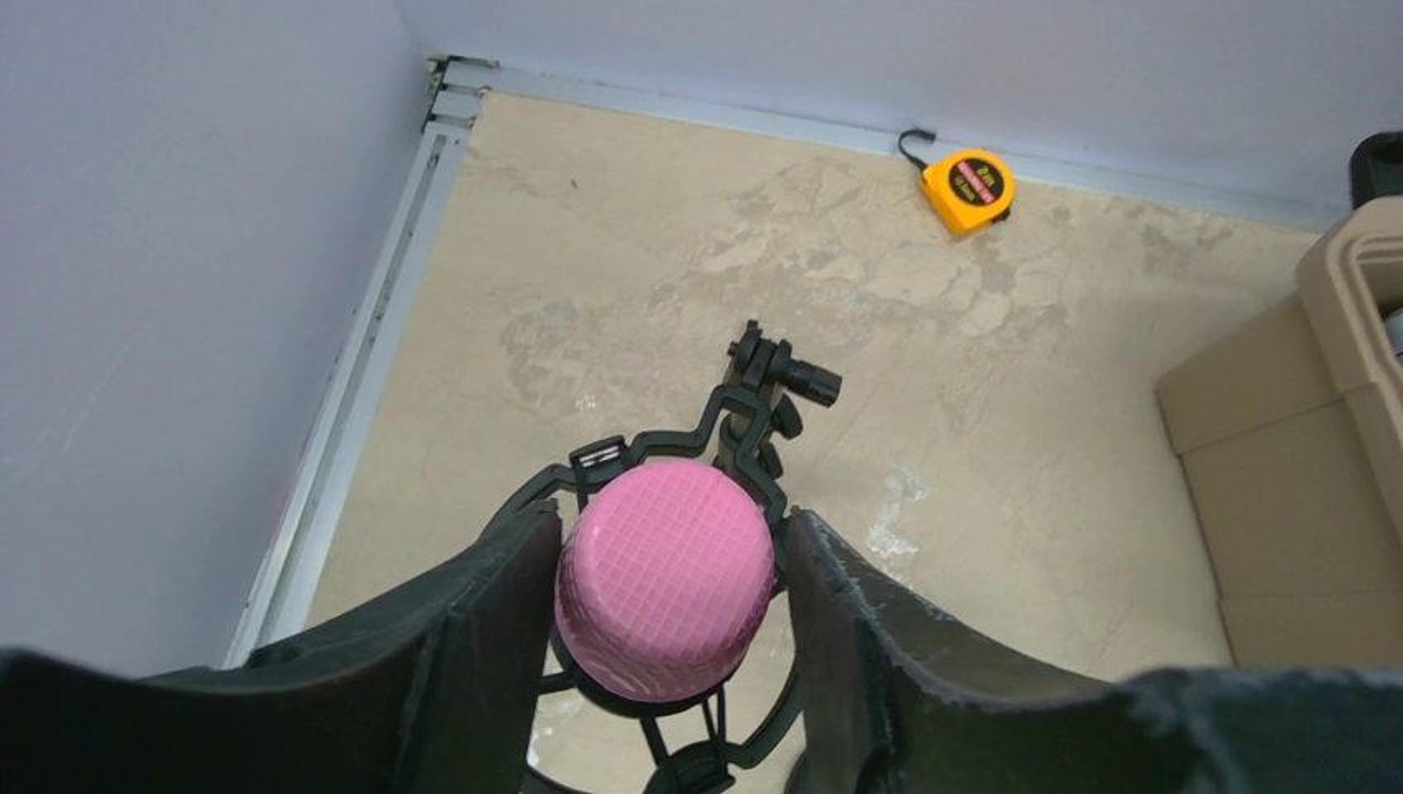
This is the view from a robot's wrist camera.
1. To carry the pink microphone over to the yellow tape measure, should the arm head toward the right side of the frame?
yes
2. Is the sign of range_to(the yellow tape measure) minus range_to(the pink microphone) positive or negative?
positive
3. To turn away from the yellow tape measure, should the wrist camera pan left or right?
left
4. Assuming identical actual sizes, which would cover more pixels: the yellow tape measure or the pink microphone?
the pink microphone
